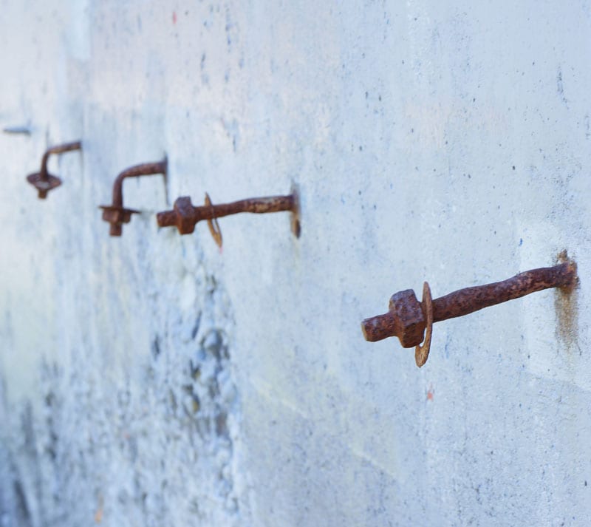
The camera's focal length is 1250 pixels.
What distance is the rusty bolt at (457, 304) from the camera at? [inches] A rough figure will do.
around 26 in
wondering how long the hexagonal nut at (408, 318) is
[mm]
around 29 mm
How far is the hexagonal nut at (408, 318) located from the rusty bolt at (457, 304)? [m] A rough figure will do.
around 0.03 m
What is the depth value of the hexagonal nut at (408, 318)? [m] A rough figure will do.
around 0.65 m
